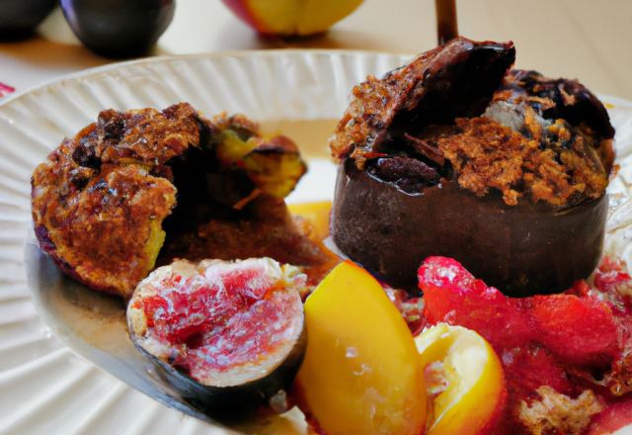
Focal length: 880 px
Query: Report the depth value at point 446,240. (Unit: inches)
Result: 7.9
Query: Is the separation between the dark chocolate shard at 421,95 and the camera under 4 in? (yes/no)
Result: no
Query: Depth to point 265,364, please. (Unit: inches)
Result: 6.7
